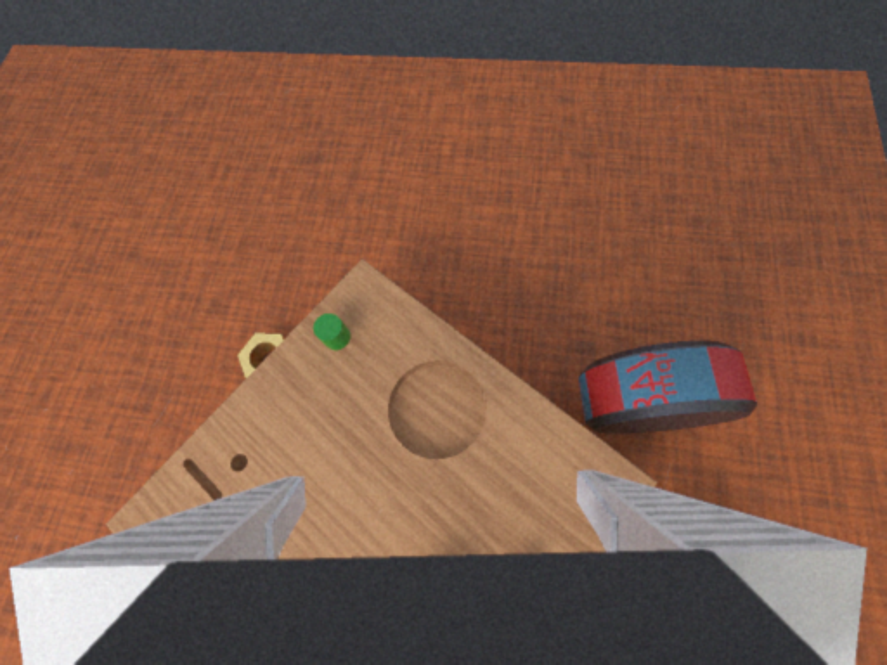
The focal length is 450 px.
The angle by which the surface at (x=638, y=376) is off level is 33 deg.
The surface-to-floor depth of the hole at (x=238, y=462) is 8 mm.
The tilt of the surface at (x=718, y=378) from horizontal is 15 deg.
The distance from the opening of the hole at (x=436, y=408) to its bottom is 9 mm.
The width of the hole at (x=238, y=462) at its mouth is 9 mm.
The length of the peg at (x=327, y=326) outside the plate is 17 mm.
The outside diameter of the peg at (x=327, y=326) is 15 mm.
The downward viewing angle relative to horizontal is 70 deg.
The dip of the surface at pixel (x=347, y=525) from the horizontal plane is 0 deg.
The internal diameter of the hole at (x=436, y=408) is 50 mm.
